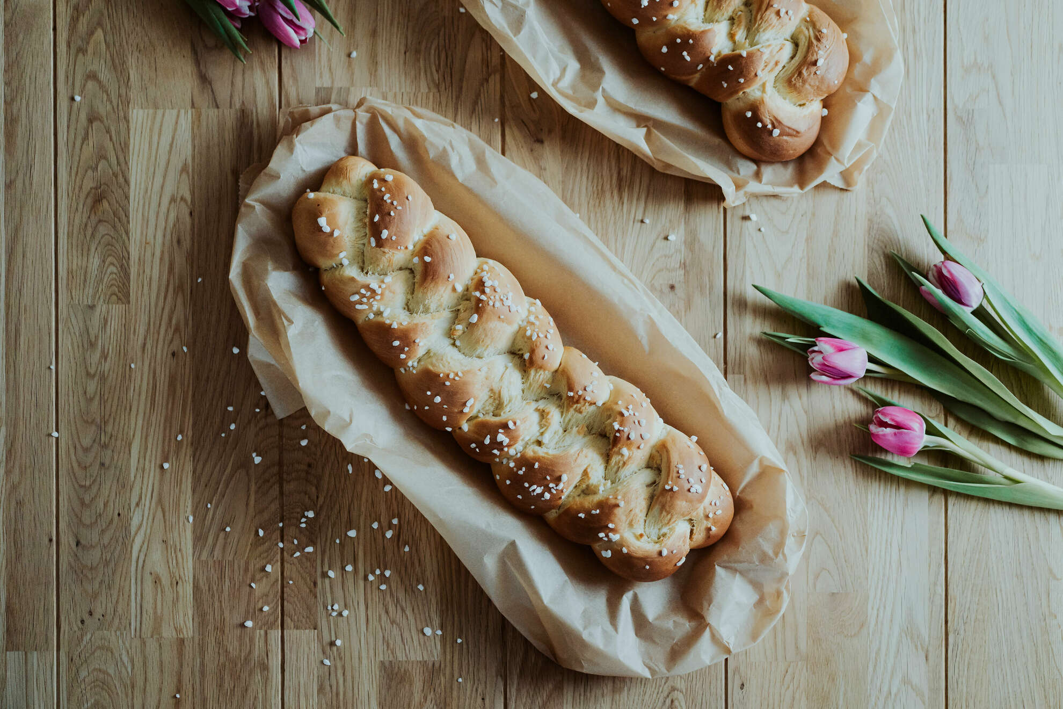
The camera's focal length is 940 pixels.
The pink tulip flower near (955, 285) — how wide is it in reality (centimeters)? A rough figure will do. 3 centimeters
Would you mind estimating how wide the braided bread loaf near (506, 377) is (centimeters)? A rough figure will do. 9 centimeters
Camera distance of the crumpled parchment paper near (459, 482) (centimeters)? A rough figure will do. 60 centimeters
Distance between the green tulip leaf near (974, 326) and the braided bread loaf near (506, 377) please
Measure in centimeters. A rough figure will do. 31 centimeters
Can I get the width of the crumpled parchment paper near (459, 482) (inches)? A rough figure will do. 8 inches
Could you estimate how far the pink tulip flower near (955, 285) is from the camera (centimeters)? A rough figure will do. 62 centimeters
